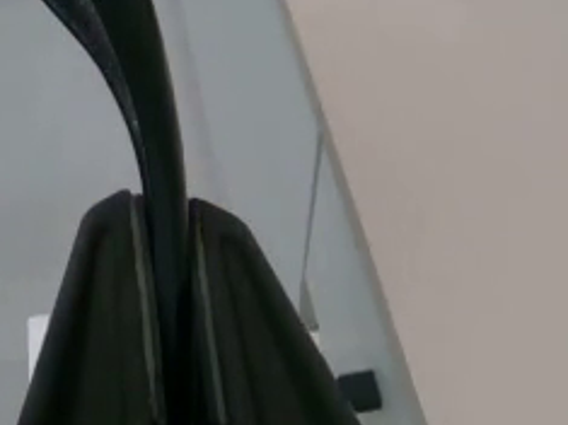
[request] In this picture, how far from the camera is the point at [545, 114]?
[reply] 35.7 centimeters
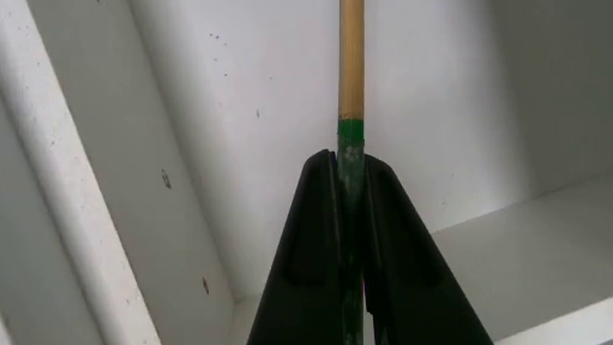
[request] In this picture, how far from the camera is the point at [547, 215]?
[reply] 24.5 centimeters
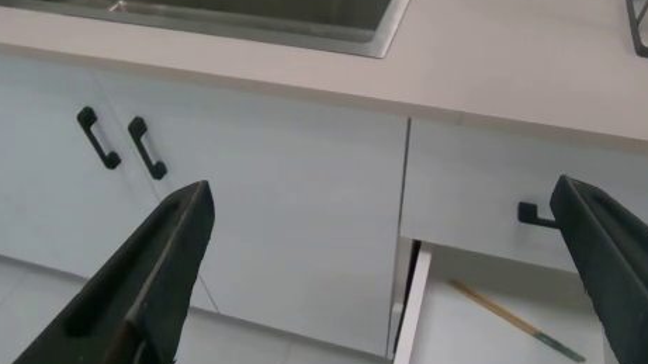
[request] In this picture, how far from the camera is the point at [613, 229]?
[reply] 9.9 centimeters
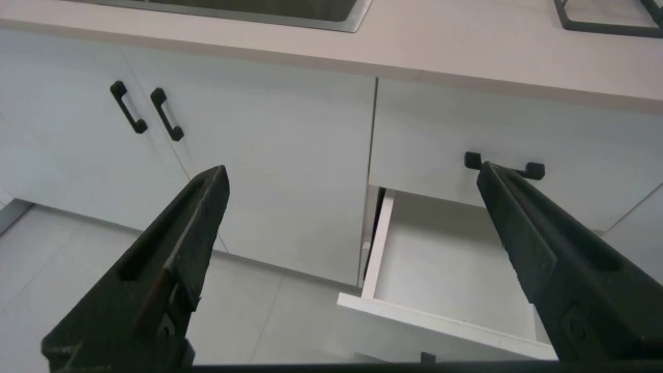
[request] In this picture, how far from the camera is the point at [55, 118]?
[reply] 62.6 centimeters
